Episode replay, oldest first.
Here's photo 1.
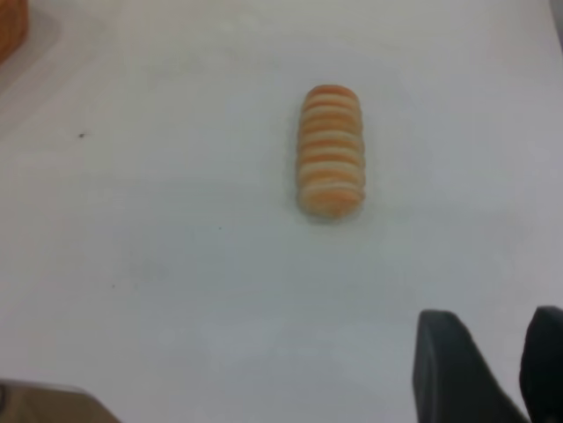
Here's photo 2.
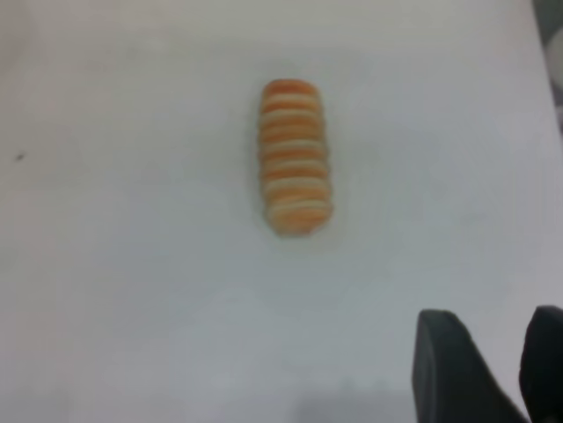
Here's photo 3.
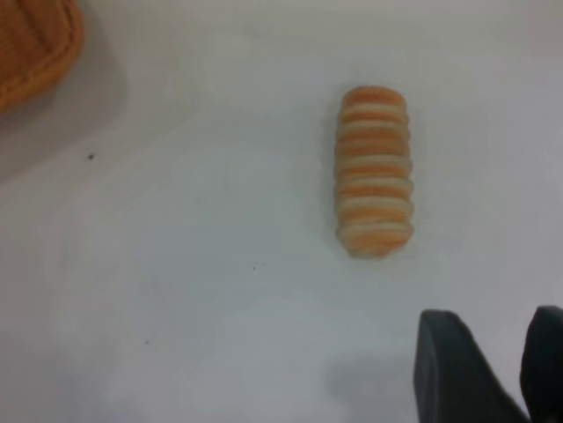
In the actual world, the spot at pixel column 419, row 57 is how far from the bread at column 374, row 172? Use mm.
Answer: 143
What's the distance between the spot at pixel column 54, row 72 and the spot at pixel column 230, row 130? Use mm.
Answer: 151
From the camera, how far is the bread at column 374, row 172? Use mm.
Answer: 423
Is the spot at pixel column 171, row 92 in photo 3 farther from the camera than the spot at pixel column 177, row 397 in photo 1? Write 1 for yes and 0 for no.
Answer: 1
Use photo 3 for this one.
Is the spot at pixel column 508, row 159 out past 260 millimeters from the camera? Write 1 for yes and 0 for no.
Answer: 1
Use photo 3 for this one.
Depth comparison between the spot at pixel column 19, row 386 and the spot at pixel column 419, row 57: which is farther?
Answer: spot at pixel column 419, row 57
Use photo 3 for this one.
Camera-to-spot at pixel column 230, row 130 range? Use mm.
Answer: 480
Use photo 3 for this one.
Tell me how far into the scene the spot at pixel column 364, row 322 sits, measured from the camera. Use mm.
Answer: 429
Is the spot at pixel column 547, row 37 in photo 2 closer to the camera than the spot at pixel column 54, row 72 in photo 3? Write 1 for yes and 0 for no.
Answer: 0
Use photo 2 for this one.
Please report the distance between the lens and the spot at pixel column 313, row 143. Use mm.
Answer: 461
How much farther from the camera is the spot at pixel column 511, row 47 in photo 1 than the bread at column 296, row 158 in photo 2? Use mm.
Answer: 160
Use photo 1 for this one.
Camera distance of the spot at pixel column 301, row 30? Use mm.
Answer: 620
